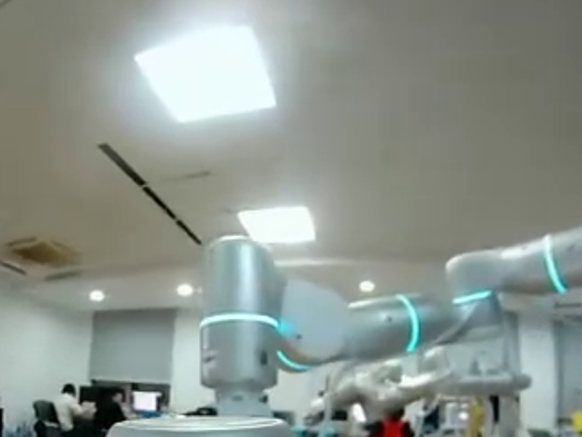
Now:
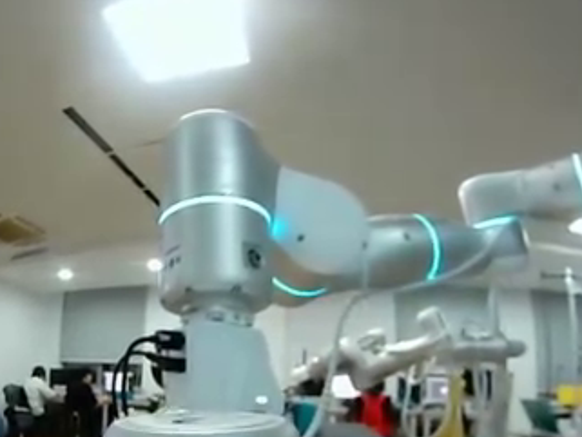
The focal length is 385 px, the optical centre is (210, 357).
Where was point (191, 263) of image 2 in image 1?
[221, 362]
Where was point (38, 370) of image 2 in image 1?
[68, 387]
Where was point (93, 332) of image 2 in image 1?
[122, 352]
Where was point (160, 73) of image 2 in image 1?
[191, 114]
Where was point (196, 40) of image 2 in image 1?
[224, 85]
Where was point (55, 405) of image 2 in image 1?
[84, 421]
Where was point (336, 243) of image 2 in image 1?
[325, 339]
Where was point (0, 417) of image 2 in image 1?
[29, 431]
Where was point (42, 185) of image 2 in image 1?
[77, 213]
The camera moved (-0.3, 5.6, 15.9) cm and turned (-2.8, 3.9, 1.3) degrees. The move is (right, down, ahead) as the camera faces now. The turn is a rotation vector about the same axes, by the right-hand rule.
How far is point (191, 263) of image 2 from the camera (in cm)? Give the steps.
In image 1: (221, 362)
Lens distortion: small
With the camera's turn undone = (221, 362) rotated by (2.8, -3.9, -1.3) degrees = (195, 343)
Disparity in y = 343 − 263 = 80 px
Pixels from centre = 343 − 357 = -14 px
Depth = (focal length × move down − pixels from centre × move ahead) / disparity = (385 × 5.6 − (-14) × 15.9) / 80 = (2156 − (-222.6)) / 80 = 2378.6 / 80 = 29.7 cm
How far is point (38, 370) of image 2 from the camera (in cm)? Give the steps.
In image 1: (68, 387)
Lens distortion: too large to triangulate
Depth ≈ 544.5 cm
